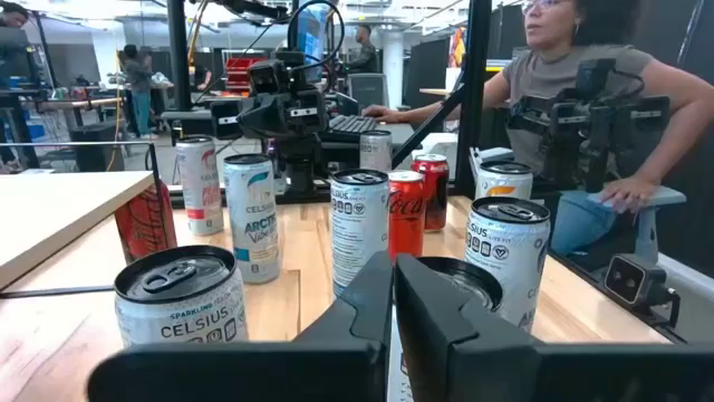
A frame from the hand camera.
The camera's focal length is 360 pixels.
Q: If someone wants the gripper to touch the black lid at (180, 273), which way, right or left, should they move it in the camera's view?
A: left
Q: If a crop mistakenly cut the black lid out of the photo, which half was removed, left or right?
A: left
